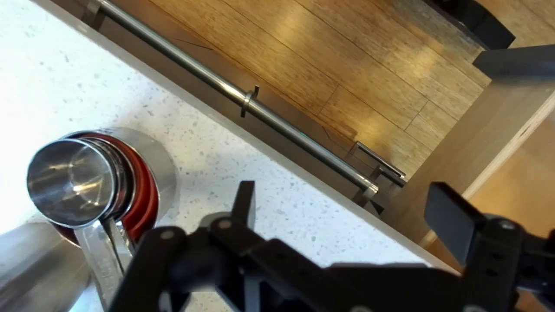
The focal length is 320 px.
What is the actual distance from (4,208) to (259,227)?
215mm

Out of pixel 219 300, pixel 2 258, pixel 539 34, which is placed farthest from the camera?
pixel 539 34

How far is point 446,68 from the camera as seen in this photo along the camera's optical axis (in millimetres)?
1081

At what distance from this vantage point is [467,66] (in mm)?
1075

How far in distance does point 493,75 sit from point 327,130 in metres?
0.726

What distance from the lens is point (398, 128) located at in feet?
3.729

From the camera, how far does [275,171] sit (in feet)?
0.841

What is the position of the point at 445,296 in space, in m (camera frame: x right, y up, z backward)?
(0.043, -0.037, -0.084)

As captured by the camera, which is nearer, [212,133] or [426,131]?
[212,133]

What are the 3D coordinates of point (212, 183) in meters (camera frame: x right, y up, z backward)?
(-0.055, -0.021, -0.260)

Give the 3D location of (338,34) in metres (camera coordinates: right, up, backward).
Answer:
(0.199, 0.418, -1.080)

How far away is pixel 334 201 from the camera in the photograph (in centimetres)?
26.2

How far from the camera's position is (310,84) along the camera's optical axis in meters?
1.123

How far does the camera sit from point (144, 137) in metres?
0.243

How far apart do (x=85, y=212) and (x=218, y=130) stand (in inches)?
4.13

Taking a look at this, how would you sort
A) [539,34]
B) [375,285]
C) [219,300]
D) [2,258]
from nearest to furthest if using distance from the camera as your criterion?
[375,285] → [2,258] → [219,300] → [539,34]

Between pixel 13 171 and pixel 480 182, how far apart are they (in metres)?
0.426

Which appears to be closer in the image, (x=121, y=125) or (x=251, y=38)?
(x=121, y=125)

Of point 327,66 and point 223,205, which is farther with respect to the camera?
point 327,66

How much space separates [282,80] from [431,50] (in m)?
0.512

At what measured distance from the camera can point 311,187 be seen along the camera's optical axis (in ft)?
0.849

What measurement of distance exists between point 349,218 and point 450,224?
5.09 inches

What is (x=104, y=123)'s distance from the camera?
9.81 inches
